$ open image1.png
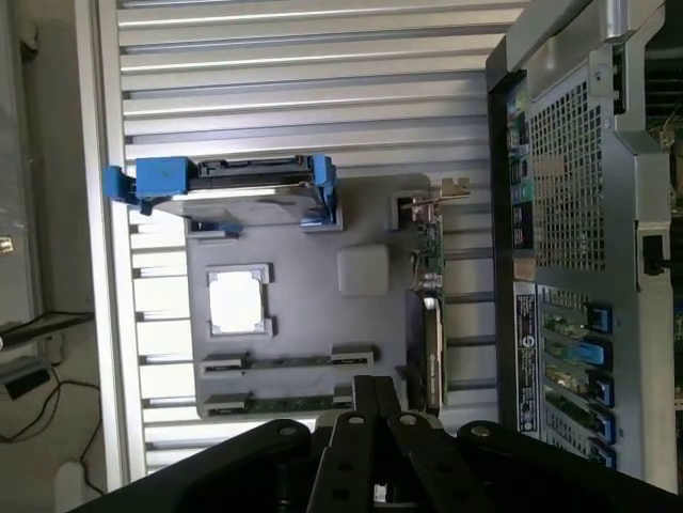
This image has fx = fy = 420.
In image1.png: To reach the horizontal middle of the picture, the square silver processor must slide right.
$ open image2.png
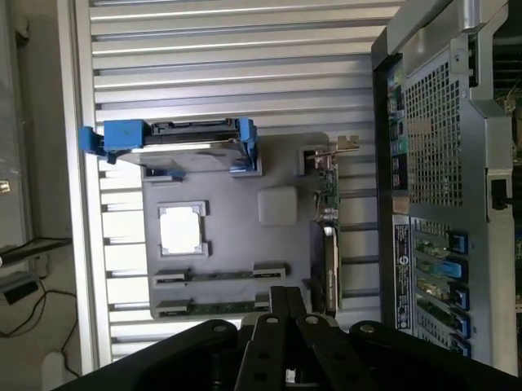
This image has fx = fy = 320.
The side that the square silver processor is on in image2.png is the left.
